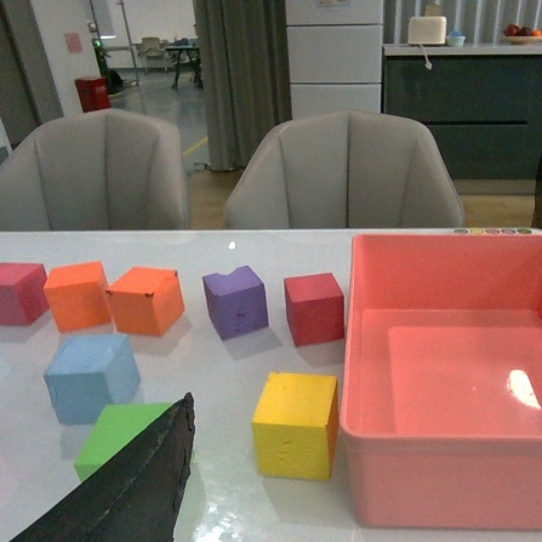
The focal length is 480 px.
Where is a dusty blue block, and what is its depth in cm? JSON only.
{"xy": [90, 375], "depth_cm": 43.2}
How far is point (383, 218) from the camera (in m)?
1.06
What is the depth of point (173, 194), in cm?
100.5
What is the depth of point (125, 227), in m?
1.09
